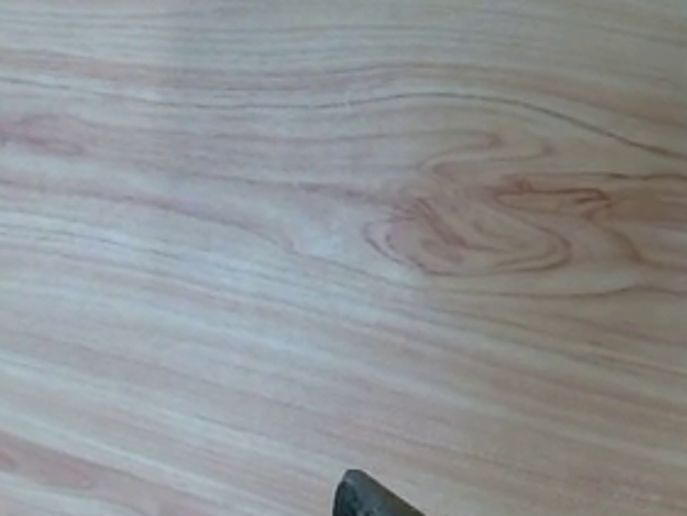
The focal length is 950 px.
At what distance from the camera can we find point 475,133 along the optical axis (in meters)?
0.222

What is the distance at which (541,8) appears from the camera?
0.214 m

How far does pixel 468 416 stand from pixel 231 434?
64 millimetres

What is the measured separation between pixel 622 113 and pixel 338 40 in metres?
0.063

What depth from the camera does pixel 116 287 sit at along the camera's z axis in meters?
0.257

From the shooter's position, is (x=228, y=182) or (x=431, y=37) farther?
(x=228, y=182)

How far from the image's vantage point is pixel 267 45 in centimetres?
23.1

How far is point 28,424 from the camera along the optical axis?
10.86 inches

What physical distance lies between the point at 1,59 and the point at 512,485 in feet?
0.567

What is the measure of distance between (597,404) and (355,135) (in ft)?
0.272

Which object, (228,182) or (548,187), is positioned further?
(228,182)

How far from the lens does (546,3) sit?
21.3 centimetres

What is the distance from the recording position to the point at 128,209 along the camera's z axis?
25.0 cm

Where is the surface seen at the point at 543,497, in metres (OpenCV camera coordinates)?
(0.048, 0.058, 0.236)

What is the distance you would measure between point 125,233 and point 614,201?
12.0cm

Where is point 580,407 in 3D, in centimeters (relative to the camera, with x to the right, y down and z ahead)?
(5.4, 3.5, 22.9)

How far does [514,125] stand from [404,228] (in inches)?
1.30

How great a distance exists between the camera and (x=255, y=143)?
23.7 centimetres

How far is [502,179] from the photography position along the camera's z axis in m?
0.223

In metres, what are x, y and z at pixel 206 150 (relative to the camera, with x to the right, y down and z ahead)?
(-0.035, -0.027, 0.241)
